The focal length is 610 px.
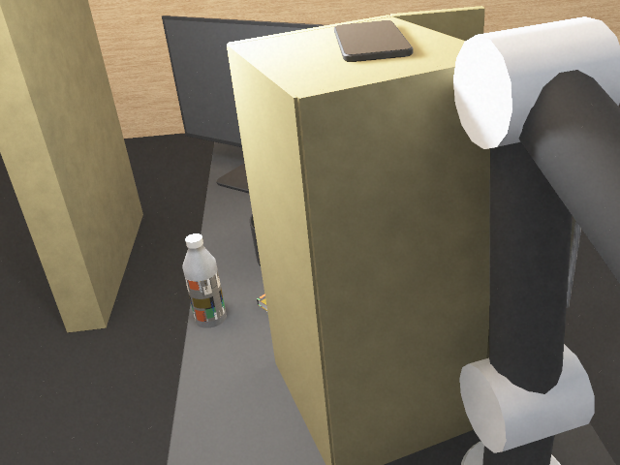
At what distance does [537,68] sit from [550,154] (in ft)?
0.246

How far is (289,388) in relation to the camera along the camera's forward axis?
0.992 metres

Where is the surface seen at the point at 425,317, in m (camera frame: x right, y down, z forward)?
(0.143, 0.105, 0.753)

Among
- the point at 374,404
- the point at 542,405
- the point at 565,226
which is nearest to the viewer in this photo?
the point at 565,226

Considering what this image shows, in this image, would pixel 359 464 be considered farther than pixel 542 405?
Yes

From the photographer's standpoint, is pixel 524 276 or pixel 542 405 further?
pixel 542 405

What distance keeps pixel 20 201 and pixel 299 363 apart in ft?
4.779

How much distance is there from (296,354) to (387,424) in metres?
0.156

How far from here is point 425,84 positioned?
0.605 metres

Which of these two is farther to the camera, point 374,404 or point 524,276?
point 374,404

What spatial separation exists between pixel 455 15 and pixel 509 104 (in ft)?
1.261

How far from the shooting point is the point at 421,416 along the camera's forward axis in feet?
2.750

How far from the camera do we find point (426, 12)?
0.845m

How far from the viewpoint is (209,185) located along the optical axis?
5.593 ft

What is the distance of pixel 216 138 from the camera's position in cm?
173.1

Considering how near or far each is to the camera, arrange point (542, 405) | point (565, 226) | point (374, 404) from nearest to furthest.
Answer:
point (565, 226), point (542, 405), point (374, 404)

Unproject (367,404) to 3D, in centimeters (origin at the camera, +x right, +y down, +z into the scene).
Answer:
(7.5, 22.2, 78.8)

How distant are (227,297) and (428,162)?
68.8 cm

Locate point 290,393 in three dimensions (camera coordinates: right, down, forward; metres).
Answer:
(-0.032, 0.262, 0.990)

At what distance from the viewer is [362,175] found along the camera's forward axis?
0.627 m

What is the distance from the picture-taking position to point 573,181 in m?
0.474

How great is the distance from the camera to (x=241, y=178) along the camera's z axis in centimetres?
170.1

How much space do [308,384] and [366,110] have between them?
0.410 metres
